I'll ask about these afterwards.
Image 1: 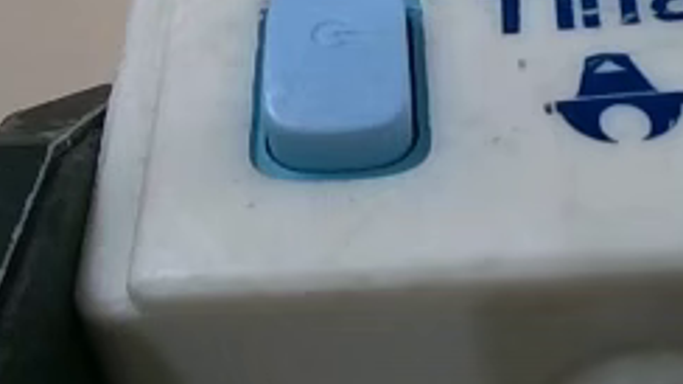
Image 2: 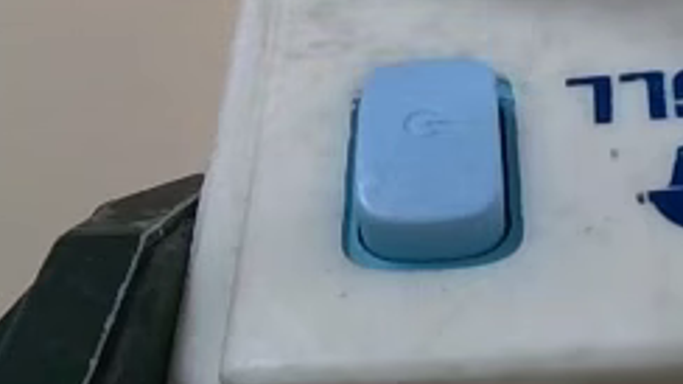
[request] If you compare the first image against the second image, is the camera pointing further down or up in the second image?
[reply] up
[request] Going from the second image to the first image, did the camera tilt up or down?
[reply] down
